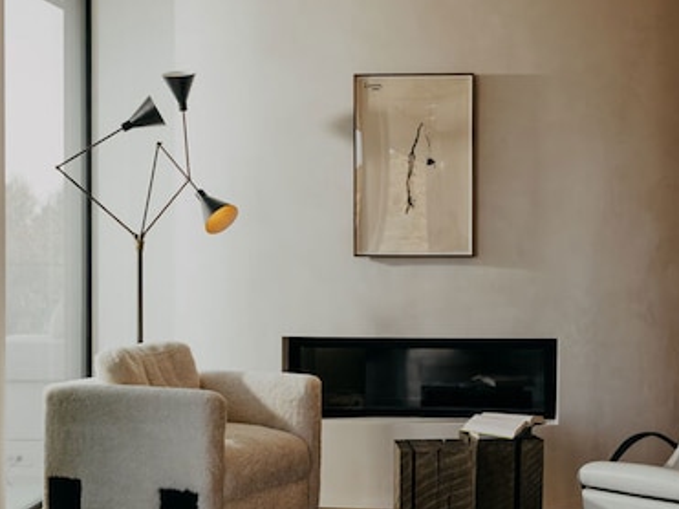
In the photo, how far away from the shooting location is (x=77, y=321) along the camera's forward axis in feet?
20.8

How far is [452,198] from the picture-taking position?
5.77 meters

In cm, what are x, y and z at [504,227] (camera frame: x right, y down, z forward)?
(78, -13, 575)

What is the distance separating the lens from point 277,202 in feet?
19.3

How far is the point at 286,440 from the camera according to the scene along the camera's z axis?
4.89 meters

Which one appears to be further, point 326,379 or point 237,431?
point 326,379

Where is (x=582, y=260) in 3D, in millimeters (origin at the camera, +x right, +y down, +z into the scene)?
(1151, 29, 5708)

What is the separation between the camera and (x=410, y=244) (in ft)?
19.0

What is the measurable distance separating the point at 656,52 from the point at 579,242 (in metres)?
0.98

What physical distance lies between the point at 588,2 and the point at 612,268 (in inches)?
49.3

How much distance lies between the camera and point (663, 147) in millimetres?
5728

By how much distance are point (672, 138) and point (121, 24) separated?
293cm

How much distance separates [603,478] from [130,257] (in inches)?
119

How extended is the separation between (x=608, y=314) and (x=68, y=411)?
256cm

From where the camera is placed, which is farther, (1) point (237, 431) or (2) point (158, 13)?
(2) point (158, 13)

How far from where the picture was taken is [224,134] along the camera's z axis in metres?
5.94

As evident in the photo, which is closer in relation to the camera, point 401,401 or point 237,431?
point 237,431

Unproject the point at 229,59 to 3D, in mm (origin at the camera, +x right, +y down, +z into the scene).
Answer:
(-525, -936, 5939)

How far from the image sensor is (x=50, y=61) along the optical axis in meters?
5.96

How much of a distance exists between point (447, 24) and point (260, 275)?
148cm

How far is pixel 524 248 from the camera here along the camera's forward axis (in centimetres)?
574
